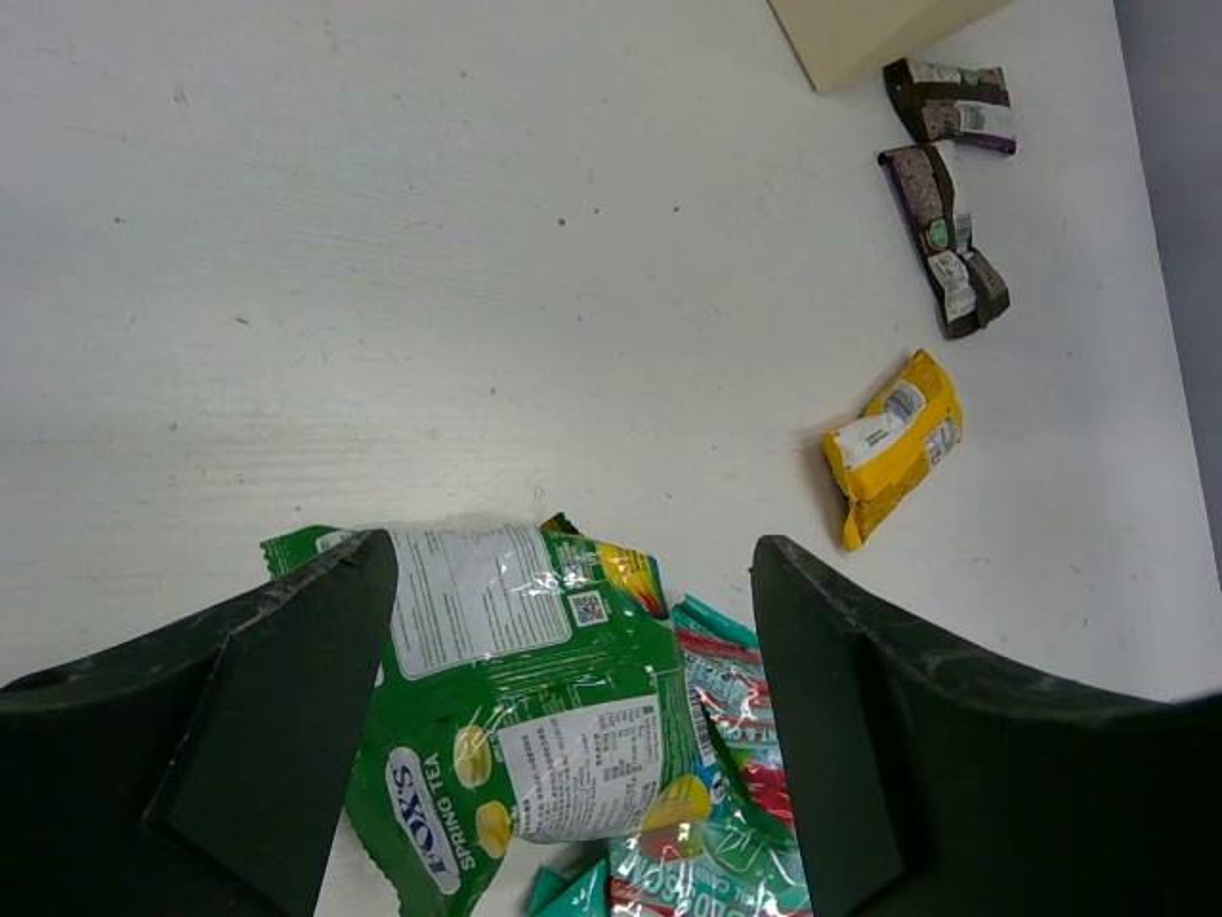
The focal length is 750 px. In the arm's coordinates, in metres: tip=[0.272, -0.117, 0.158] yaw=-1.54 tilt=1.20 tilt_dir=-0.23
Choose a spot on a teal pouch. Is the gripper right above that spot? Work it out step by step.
Teal pouch: pixel (737, 776)
Where the gripper would land: (364, 589)
Error right in the image ~ 0.145 m
Error up in the image ~ -0.070 m
Image right, in the arm's axes = (cos(yaw), sin(yaw)) = (cos(-1.54), sin(-1.54)) = (0.031, -1.000)
Image up, in the arm's axes = (-sin(yaw), cos(yaw)) = (1.000, 0.031)
Move = error right * image right + error up * image up = 0.145 * (0.031, -1.000) + (-0.070) * (1.000, 0.031) = (-0.066, -0.147) m
Target = tip + move = (0.272, -0.117) + (-0.066, -0.147) = (0.206, -0.264) m
Distance to move = sqrt((-0.066)**2 + (-0.147)**2) = 0.161 m
Lined up (within 0.02 m)? 0.161 >= 0.02, so no
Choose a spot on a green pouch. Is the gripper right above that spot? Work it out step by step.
Green pouch: pixel (512, 669)
Where the gripper would land: (364, 589)
Error right in the image ~ 0.035 m
Error up in the image ~ -0.027 m
Image right, in the arm's axes = (cos(yaw), sin(yaw)) = (cos(-1.54), sin(-1.54)) = (0.031, -1.000)
Image up, in the arm's axes = (-sin(yaw), cos(yaw)) = (1.000, 0.031)
Move = error right * image right + error up * image up = 0.035 * (0.031, -1.000) + (-0.027) * (1.000, 0.031) = (-0.026, -0.036) m
Target = tip + move = (0.272, -0.117) + (-0.026, -0.036) = (0.246, -0.153) m
Distance to move = sqrt((-0.026)**2 + (-0.036)**2) = 0.044 m
Lined up (within 0.02 m)? 0.044 >= 0.02, so no
